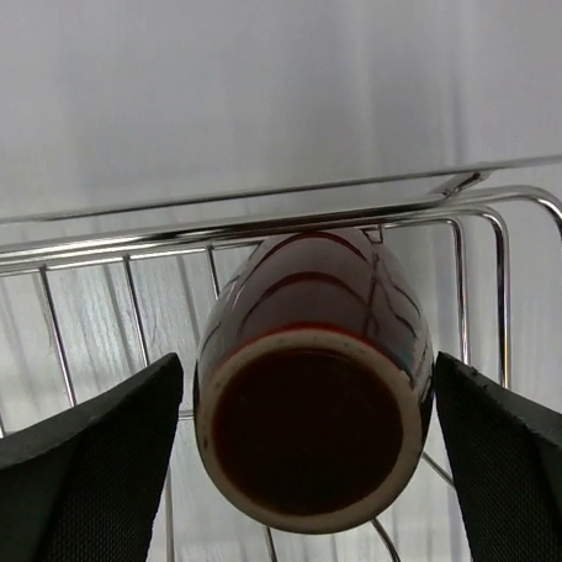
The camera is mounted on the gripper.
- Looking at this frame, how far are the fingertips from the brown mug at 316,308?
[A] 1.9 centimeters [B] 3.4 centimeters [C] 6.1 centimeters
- [C]
